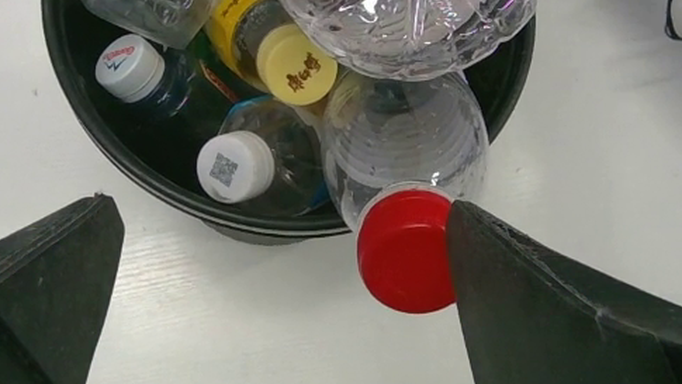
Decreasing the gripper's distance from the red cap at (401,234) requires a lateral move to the right.
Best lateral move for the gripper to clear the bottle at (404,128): left.
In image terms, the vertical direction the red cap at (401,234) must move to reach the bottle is up.
